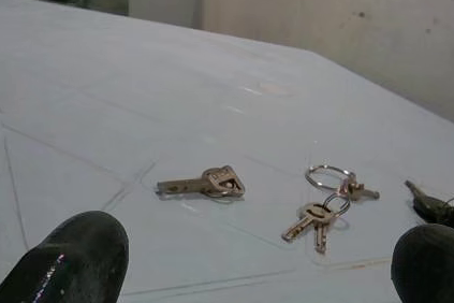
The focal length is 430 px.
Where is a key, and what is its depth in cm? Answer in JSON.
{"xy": [219, 182], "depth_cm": 29.2}
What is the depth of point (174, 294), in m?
0.193
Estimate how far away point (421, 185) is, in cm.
40.5
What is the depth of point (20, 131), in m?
0.300
